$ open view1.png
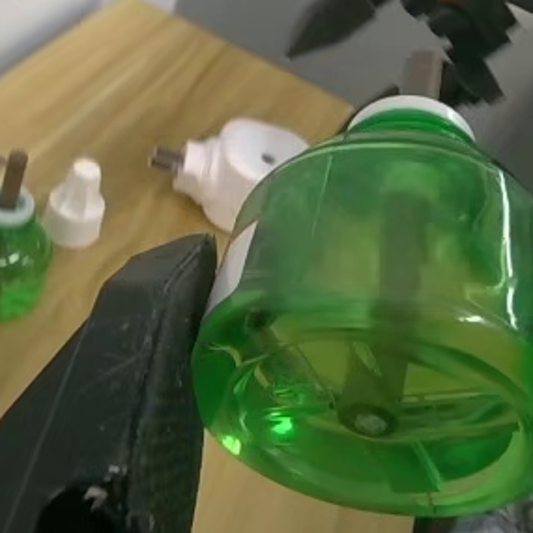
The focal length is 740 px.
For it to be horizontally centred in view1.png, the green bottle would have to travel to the left.
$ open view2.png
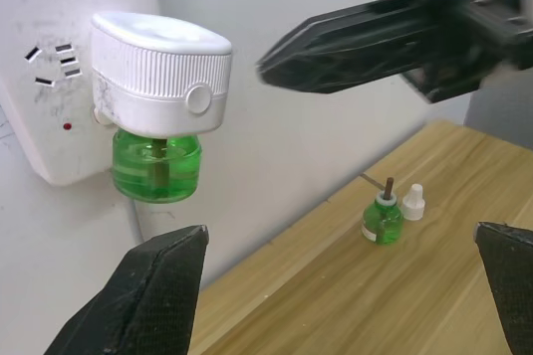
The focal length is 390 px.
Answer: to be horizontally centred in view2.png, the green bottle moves right.
